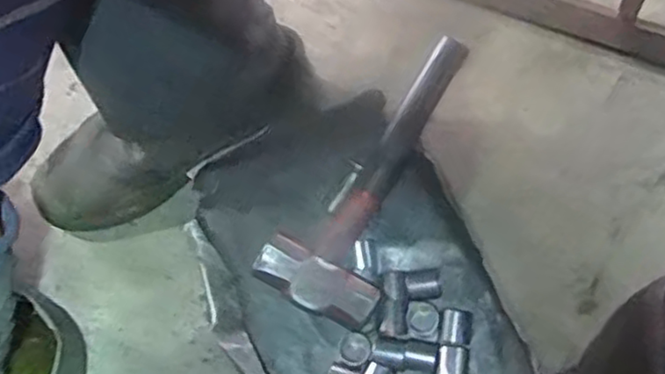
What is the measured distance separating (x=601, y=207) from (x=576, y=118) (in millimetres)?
93

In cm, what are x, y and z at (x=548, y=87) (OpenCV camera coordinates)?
(21.4, -9.9, 66.5)

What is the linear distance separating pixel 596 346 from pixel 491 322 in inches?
3.95

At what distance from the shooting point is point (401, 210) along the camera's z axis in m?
0.59

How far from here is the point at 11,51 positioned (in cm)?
32.8

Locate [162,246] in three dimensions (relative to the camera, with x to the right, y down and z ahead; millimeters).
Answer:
(-144, 51, 583)

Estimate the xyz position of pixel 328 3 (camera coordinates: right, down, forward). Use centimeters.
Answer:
(-0.4, -18.6, 69.0)

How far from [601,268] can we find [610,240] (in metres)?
0.03

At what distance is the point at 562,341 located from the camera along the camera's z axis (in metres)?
0.57

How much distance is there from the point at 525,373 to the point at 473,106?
0.26 meters

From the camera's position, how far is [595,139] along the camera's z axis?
0.64 meters

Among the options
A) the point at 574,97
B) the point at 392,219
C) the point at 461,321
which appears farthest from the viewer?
the point at 574,97

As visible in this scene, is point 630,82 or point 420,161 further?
point 630,82

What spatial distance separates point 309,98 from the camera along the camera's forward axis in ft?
1.94

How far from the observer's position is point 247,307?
555mm

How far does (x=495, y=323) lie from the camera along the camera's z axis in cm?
54.6

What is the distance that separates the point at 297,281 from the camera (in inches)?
21.24

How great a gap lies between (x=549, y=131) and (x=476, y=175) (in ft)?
0.29

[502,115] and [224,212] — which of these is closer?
[224,212]

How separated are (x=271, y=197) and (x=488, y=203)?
20.1cm

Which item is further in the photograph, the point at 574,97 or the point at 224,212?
the point at 574,97

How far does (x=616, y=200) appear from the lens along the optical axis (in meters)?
0.62

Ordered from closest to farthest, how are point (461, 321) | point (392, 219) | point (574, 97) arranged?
point (461, 321), point (392, 219), point (574, 97)
